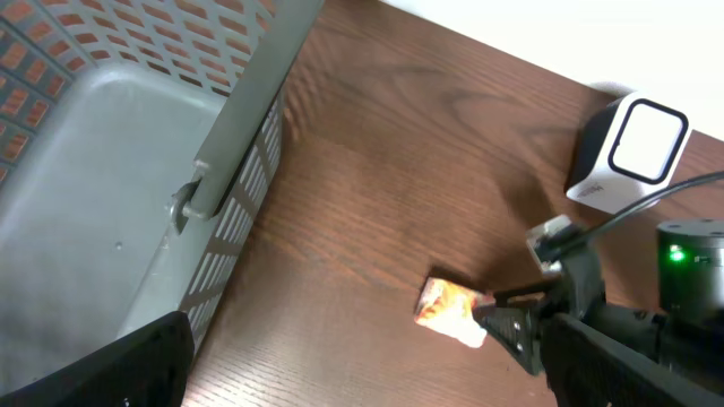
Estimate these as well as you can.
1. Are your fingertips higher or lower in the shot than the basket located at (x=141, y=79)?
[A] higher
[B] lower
B
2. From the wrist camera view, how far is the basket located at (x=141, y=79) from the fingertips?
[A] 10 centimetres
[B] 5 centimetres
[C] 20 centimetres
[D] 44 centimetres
D
